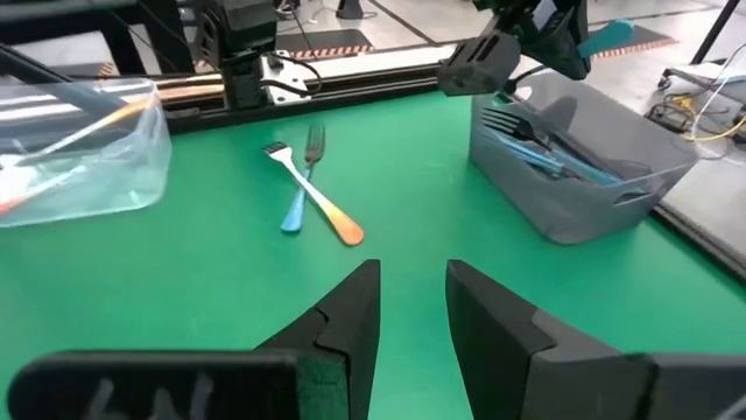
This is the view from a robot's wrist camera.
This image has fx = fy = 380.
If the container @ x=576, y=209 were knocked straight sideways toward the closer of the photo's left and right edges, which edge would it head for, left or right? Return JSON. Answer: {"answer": "right"}
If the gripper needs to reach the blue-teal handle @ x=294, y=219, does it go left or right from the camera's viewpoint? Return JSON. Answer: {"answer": "left"}
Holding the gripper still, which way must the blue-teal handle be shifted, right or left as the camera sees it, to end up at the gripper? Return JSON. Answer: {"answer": "right"}
